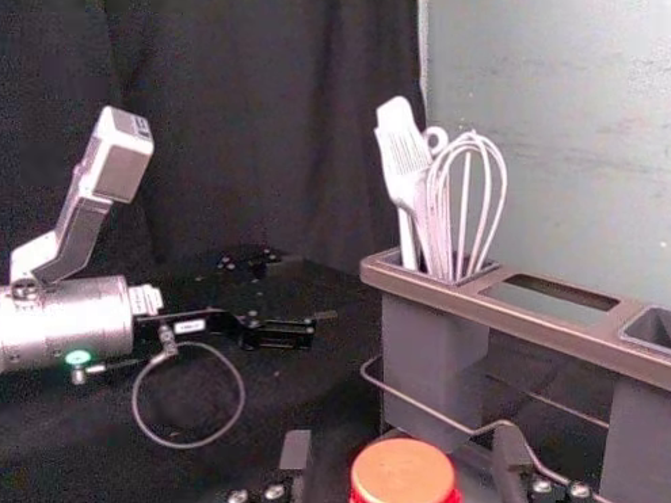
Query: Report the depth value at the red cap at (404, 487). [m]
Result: roughly 0.138 m
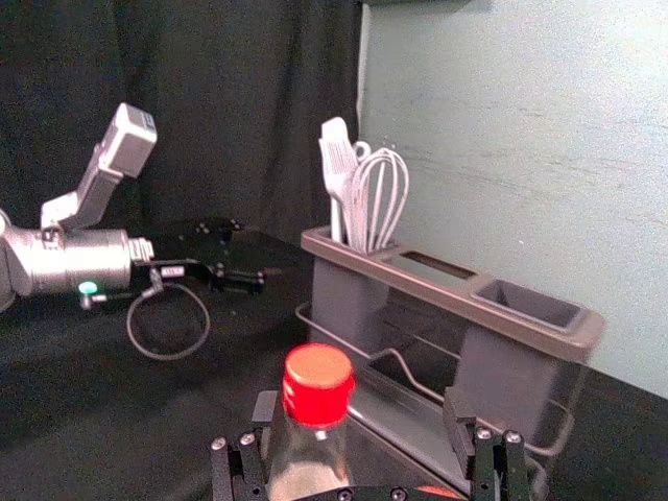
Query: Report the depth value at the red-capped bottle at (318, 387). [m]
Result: roughly 0.161 m
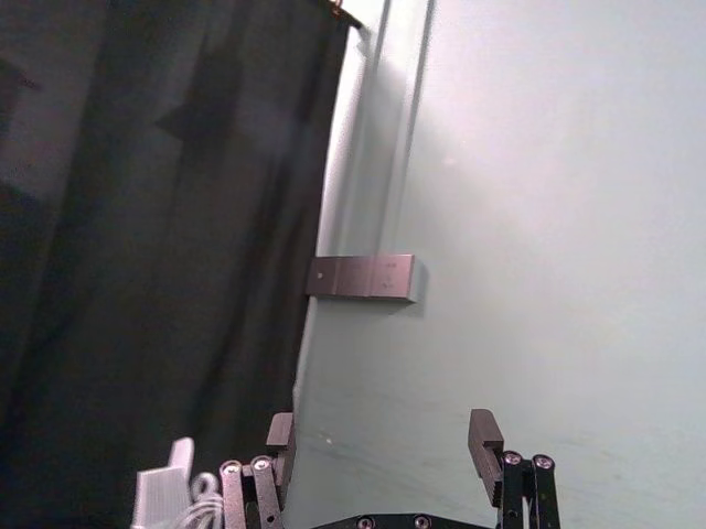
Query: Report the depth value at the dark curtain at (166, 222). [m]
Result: roughly 0.827 m
